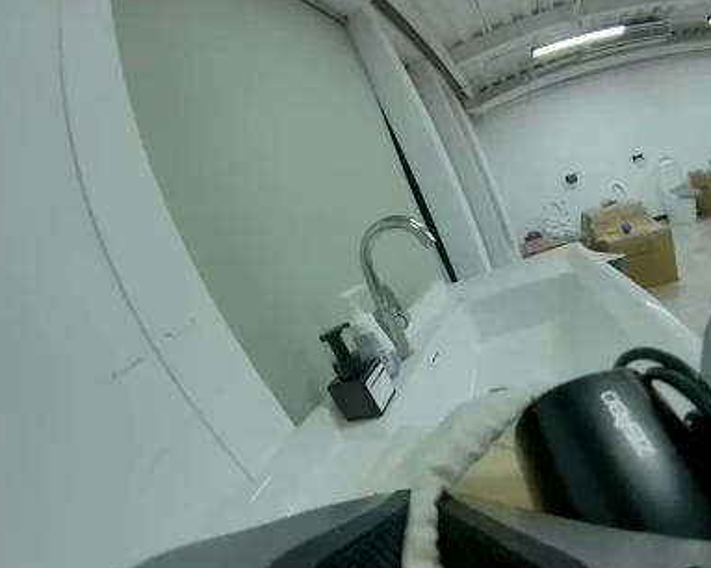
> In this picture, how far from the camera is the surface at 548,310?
The surface at 548,310 sits about 629 millimeters away.
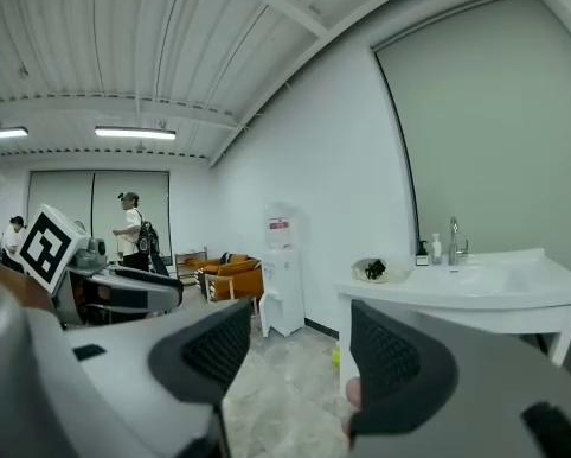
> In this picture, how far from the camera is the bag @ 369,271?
The bag @ 369,271 sits about 831 millimeters away.
